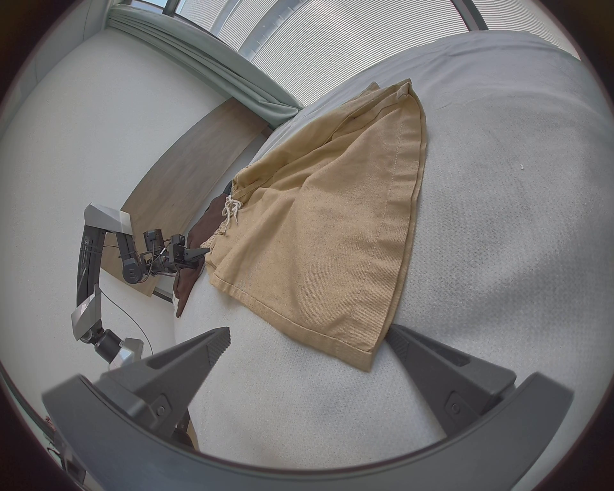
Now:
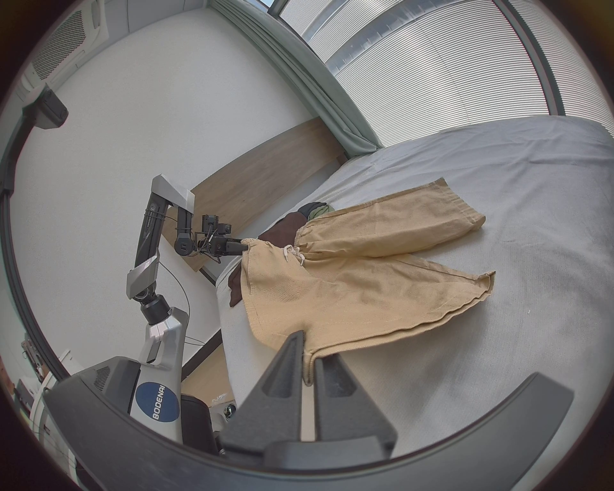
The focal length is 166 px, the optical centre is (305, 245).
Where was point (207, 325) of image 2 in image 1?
hidden
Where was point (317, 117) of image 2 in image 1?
[230, 98]
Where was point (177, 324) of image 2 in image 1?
[130, 353]
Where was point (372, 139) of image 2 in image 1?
[291, 103]
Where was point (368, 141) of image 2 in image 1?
[288, 105]
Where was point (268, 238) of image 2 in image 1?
[196, 231]
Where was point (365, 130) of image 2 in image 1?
[282, 96]
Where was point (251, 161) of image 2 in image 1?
[170, 162]
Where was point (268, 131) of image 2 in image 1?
[181, 126]
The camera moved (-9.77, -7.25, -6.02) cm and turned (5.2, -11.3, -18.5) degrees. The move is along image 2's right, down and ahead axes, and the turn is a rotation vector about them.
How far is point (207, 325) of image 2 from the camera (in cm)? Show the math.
Same point in image 1: hidden, so can't triangulate
Depth by eye ~ 100.2 cm
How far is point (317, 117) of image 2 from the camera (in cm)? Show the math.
Same point in image 1: (230, 98)
Lens distortion: too large to triangulate
Depth by eye ~ 119.4 cm
